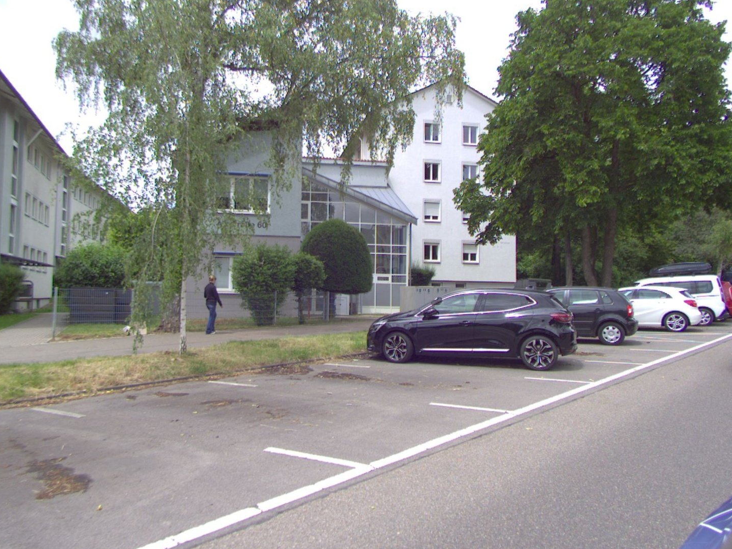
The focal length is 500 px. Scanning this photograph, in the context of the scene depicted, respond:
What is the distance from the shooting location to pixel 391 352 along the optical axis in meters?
10.2

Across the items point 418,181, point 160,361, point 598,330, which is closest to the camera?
point 160,361

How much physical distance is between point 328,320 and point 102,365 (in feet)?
36.0

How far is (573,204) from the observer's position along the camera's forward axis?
71.1 ft

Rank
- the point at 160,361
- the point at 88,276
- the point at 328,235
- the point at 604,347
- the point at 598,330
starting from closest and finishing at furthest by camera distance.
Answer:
the point at 160,361 → the point at 604,347 → the point at 598,330 → the point at 88,276 → the point at 328,235

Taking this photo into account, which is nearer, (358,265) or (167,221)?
(167,221)

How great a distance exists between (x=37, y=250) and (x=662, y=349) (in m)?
28.6

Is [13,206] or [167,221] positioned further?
[13,206]

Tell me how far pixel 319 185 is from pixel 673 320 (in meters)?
17.1

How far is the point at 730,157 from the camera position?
63.0 ft

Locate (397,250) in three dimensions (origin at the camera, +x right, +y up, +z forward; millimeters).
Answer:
(1784, 1311, 29780)

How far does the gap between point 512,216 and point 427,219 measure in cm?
1209

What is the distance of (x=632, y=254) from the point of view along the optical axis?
4383 centimetres

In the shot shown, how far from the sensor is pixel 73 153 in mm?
7548

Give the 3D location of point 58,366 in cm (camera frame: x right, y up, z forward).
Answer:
(-514, -148, 793)

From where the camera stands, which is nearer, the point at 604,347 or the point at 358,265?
the point at 604,347

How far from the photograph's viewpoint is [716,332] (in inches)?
624

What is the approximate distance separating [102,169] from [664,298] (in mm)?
16811

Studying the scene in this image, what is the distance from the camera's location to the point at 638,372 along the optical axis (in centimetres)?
879

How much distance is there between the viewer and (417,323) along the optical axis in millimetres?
9941

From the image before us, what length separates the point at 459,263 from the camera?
3475 cm

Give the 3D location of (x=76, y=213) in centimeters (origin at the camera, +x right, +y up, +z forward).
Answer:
(-514, 105, 844)

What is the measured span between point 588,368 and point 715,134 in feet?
50.0
